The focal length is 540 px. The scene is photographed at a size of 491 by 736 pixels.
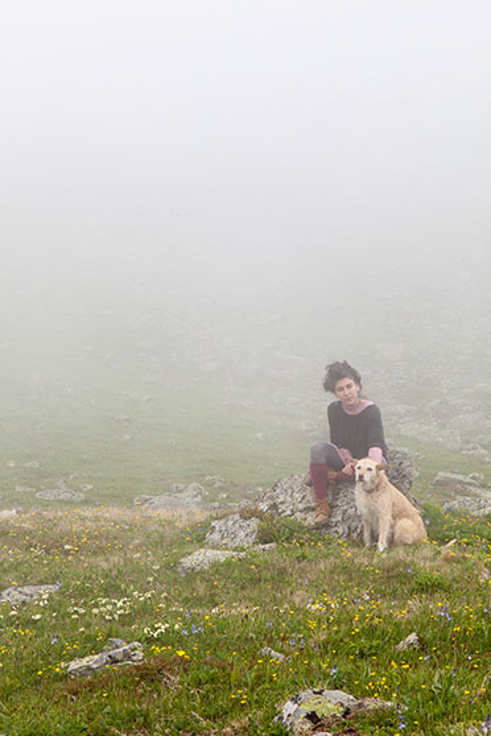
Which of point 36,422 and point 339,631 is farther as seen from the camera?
point 36,422

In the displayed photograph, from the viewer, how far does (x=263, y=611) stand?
8.90 m

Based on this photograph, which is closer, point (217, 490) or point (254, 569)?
point (254, 569)

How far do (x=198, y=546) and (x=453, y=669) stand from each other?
37.8ft

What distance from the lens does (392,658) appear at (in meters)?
6.21

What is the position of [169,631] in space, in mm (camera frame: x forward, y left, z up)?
(8142, 1139, -3977)

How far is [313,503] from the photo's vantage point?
16.5 metres

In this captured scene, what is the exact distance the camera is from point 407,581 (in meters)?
9.85

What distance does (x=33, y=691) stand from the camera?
655cm

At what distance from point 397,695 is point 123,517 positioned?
1943 centimetres

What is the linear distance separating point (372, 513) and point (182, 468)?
127 feet

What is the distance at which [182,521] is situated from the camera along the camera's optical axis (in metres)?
20.9

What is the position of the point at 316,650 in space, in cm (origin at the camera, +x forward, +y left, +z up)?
(666, -88, -352)

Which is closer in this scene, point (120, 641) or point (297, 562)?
point (120, 641)

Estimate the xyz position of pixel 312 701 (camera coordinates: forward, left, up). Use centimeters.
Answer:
(516, -64, -321)

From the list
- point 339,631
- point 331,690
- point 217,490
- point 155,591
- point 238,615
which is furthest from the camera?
point 217,490

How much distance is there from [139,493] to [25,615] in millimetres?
31303

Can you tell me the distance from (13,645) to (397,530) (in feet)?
29.2

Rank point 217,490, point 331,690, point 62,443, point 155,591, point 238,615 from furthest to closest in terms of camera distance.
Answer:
point 62,443 > point 217,490 > point 155,591 > point 238,615 > point 331,690

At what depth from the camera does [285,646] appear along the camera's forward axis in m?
7.02

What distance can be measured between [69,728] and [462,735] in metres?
3.67

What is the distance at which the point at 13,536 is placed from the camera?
703 inches

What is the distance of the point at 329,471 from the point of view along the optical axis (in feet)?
51.6
